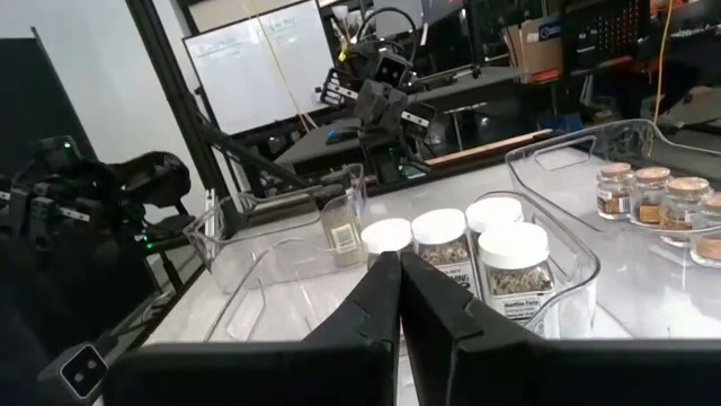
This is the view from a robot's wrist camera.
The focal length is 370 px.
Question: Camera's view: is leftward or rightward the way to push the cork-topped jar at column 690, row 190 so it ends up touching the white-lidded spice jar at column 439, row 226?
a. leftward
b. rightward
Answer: a

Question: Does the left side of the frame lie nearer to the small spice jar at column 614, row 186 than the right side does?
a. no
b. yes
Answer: a

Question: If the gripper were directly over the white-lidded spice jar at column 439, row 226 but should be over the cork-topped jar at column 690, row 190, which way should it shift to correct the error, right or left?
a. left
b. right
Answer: b

